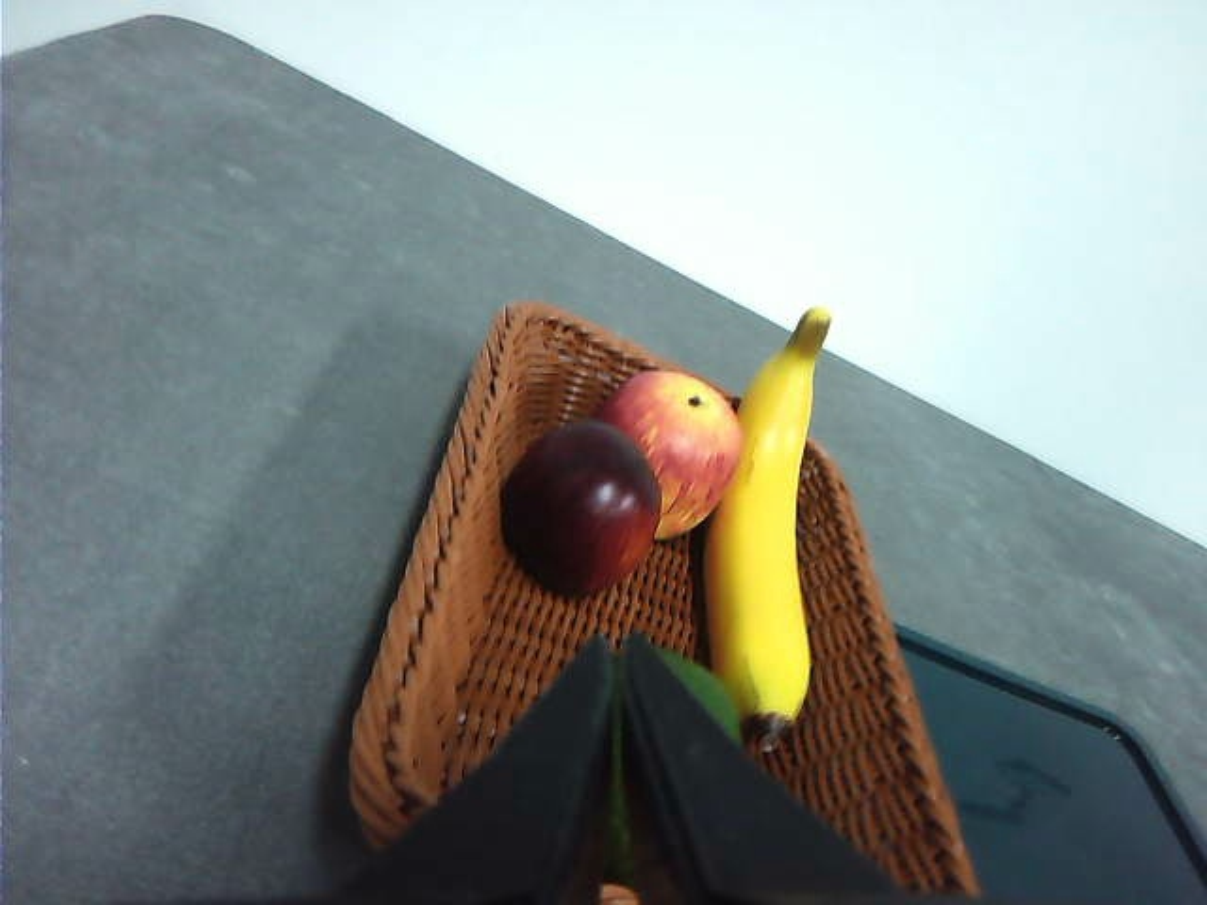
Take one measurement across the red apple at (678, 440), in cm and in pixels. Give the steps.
Physical size ≈ 6.9 cm
Edge pixels: (645, 372), (712, 510)
Apparent size = √((712 - 645)² + (510 - 372)²) = 153 px
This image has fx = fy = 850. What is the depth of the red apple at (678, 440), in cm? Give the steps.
Depth = focal length · physical size / apparent size = 850 · 6.9 / 153 = 38.3 cm
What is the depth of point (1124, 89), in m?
0.641
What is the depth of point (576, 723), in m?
0.095
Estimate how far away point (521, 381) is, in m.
0.397
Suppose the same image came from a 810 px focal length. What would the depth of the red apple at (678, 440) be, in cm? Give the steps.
Depth = focal length · physical size / apparent size = 810 · 6.9 / 153 = 36.5 cm
